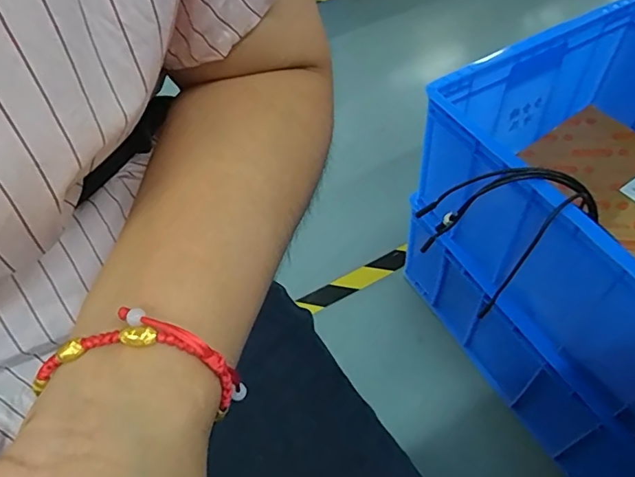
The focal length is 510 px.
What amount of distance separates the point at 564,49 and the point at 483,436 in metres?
0.618

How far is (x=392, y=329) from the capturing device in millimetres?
977

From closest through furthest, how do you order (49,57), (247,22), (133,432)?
(133,432)
(49,57)
(247,22)

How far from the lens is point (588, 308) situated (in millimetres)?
612

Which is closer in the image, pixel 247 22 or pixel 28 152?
pixel 28 152

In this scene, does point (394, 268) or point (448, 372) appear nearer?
point (448, 372)

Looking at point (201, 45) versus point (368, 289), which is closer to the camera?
point (201, 45)

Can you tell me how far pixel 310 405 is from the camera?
319mm

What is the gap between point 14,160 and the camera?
0.159m

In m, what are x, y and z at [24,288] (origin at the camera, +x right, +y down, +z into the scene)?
(-0.137, 0.023, 0.238)

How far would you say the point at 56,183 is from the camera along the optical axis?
0.576 ft

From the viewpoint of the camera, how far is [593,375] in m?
0.651

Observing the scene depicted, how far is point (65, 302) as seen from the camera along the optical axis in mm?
250

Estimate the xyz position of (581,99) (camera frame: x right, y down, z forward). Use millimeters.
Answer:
(449, -237, 867)

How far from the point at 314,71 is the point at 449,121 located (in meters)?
0.424

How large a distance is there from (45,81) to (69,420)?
0.100m

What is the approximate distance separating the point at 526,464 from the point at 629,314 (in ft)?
1.172

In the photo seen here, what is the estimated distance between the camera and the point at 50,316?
9.69 inches

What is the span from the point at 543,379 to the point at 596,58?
512 millimetres

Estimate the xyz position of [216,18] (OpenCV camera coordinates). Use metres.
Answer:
(-0.044, -0.095, 0.221)

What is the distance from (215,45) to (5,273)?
0.131 m

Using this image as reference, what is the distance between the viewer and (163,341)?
0.151 metres

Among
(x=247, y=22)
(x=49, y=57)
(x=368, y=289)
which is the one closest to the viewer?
(x=49, y=57)
